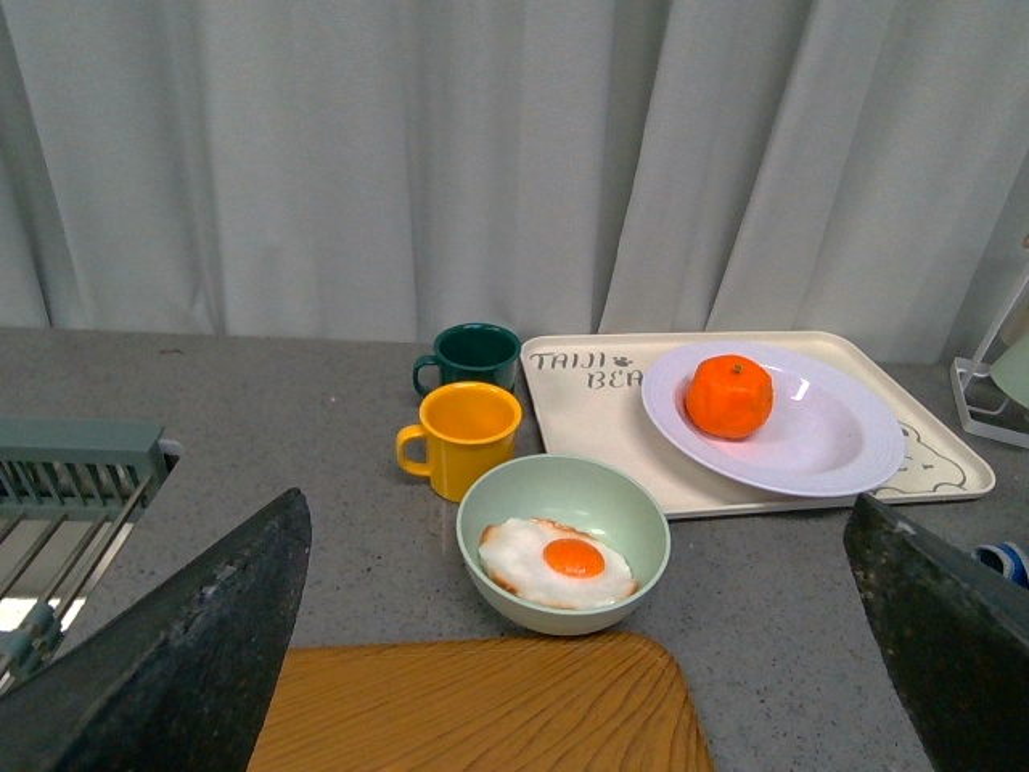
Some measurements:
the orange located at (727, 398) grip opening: 7 centimeters
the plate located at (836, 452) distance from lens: 57 centimeters
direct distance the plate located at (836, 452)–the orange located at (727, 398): 12 centimeters
